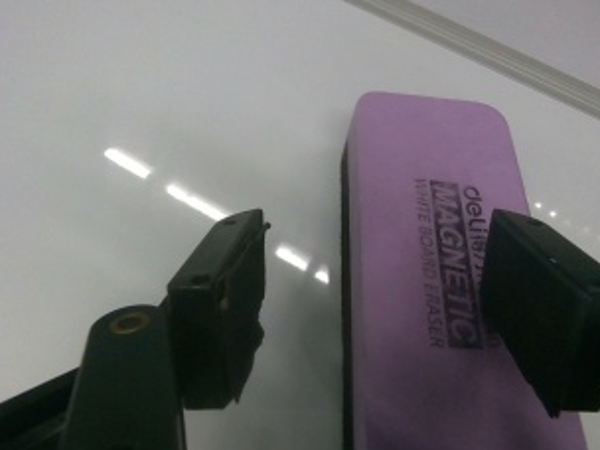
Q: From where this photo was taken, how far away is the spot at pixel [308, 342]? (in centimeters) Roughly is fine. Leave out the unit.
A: 12
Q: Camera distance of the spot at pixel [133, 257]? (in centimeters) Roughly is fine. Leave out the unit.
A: 13
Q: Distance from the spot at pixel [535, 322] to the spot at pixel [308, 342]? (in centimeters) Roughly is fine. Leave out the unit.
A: 7
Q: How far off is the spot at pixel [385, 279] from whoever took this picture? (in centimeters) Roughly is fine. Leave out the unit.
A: 8
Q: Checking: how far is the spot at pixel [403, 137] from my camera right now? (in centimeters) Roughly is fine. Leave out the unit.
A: 10
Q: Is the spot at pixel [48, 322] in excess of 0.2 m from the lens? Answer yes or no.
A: No.
